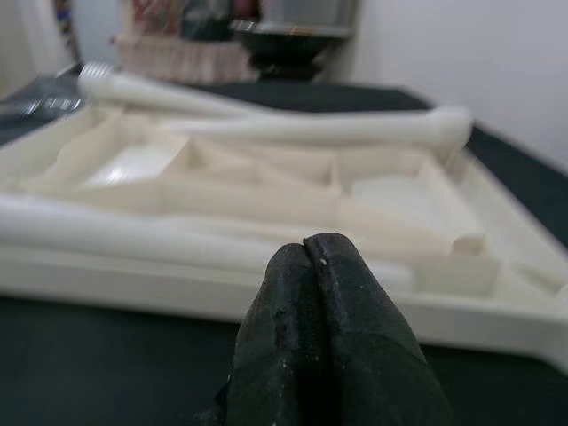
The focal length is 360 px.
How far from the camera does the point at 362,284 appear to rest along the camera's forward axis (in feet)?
0.232

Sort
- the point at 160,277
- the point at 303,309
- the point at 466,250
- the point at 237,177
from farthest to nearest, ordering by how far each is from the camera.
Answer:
the point at 237,177, the point at 466,250, the point at 160,277, the point at 303,309

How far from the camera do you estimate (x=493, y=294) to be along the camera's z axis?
228 millimetres

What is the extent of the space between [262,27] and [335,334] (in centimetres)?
110.4

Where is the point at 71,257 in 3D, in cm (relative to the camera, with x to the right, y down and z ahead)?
(-11.7, 2.4, 19.1)

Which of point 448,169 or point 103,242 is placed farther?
point 448,169

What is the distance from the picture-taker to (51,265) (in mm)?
190

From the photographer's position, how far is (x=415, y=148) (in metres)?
0.397

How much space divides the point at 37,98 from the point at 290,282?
63.8 cm

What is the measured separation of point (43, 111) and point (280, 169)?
376 millimetres

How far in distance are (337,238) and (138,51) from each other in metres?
1.414

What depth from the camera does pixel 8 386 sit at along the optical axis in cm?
17.1

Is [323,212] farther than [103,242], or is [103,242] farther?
[323,212]

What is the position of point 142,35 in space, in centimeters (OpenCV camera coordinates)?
(-51.9, -63.0, 125.5)

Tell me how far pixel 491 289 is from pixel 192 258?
187 mm

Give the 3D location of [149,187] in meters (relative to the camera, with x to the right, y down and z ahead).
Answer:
(-0.111, -0.020, 0.284)

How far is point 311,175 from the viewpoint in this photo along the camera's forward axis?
361 mm

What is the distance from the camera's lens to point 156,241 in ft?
0.638

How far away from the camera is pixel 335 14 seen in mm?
1011

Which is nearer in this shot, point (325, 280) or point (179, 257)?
point (325, 280)

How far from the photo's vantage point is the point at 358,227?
11.10 inches

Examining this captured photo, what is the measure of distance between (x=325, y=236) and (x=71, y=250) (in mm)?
162

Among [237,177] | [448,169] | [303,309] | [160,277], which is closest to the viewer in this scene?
[303,309]
